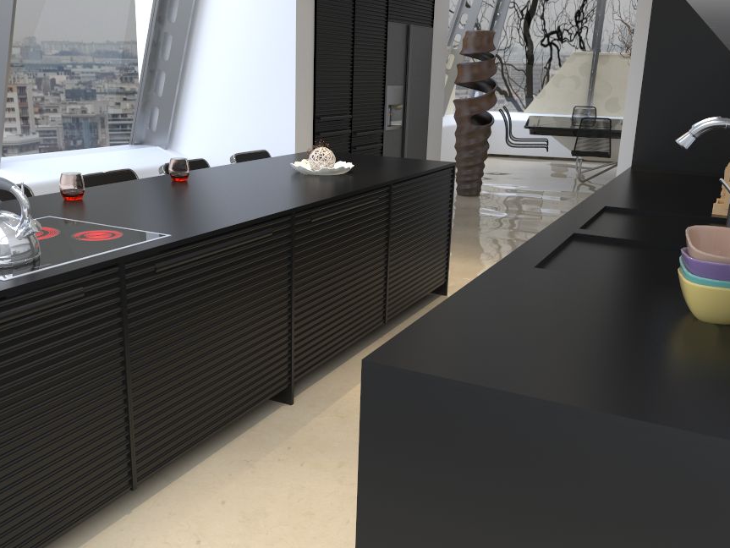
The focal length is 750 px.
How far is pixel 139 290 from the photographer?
225 cm

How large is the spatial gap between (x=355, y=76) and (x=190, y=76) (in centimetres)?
136

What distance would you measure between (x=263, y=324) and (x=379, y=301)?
108 cm

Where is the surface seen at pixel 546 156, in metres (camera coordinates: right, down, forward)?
(3.13, -2.03, 13.07)

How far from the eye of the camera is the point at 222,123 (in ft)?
19.4

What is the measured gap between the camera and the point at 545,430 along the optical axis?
132 cm

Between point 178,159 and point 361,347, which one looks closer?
point 178,159

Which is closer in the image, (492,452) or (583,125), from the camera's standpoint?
(492,452)

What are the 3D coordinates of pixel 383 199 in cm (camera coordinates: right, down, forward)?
(9, -38, 377)

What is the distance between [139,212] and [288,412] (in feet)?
3.36

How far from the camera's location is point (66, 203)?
2928 millimetres

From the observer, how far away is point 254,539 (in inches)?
90.0

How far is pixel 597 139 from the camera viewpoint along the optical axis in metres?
9.45

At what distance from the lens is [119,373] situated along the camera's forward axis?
2.23m

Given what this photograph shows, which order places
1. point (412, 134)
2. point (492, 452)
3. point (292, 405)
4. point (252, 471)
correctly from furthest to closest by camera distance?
point (412, 134), point (292, 405), point (252, 471), point (492, 452)

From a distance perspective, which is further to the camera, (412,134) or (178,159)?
(412,134)

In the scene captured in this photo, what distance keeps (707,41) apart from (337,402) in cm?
303

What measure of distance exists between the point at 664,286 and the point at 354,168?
2408 mm

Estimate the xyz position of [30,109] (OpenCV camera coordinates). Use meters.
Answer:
(-2.33, -1.15, 5.18)

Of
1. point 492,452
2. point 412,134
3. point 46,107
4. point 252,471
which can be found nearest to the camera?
point 492,452

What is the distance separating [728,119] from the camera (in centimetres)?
242

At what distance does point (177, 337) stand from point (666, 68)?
11.3 feet

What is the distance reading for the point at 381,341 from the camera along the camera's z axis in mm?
3999
